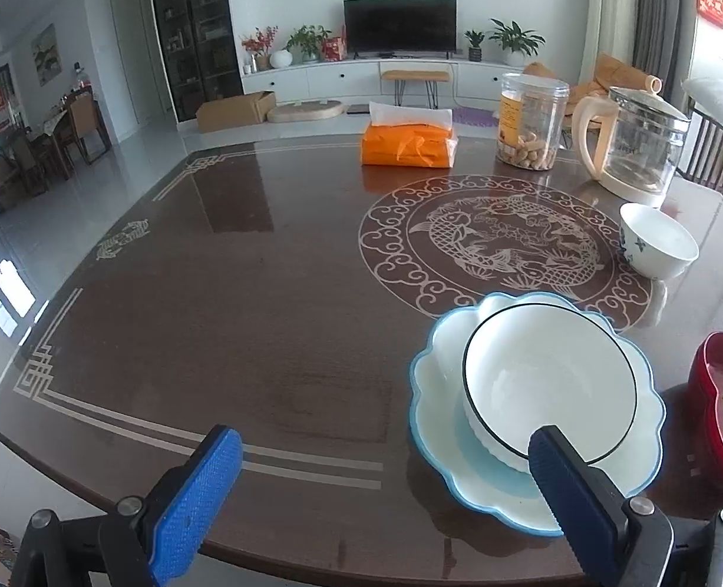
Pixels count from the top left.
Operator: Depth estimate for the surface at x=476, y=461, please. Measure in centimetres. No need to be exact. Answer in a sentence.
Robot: Measured from the camera, the surface at x=476, y=461 is 18 cm away.
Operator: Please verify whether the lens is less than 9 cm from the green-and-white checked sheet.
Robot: I don't see the green-and-white checked sheet anywhere in the frame.
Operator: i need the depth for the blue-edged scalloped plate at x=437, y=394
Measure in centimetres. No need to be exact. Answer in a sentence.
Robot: From the look of it, the blue-edged scalloped plate at x=437, y=394 is 21 cm from the camera.
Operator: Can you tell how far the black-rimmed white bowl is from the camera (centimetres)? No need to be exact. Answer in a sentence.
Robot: Seen from the camera, the black-rimmed white bowl lies at a depth of 20 cm.
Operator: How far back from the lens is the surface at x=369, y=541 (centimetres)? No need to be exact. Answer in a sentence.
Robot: The distance from the camera to the surface at x=369, y=541 is 19 cm.
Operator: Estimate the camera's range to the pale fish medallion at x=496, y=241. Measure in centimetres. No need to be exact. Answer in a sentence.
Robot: From the viewpoint of this photo, the pale fish medallion at x=496, y=241 is 39 cm away.
